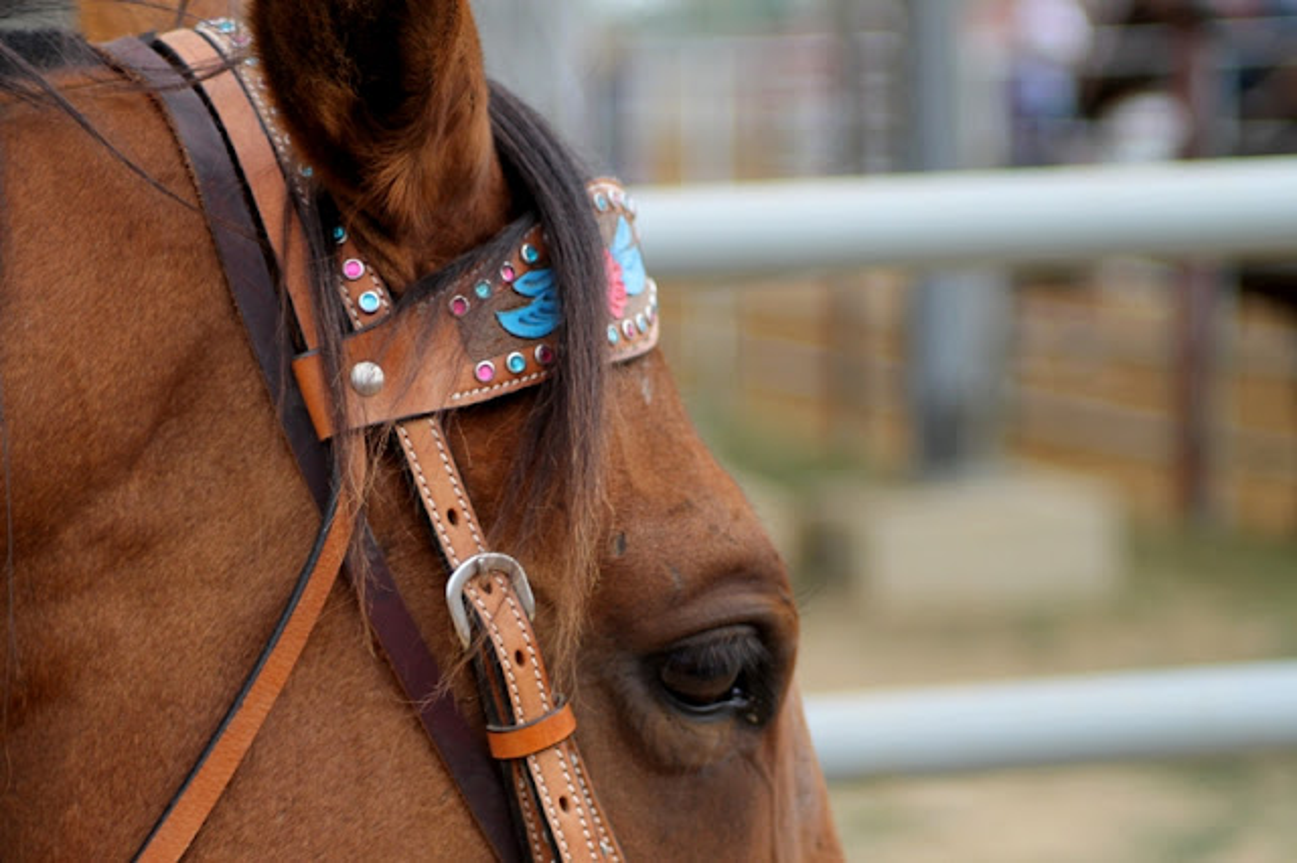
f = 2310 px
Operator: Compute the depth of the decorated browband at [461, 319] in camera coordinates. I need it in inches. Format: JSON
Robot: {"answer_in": 36.4}
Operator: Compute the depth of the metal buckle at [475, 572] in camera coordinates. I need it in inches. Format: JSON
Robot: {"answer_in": 36.0}
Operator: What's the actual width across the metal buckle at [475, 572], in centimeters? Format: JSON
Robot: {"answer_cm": 3.3}
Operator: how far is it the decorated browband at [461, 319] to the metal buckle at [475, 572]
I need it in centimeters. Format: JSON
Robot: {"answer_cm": 10.1}
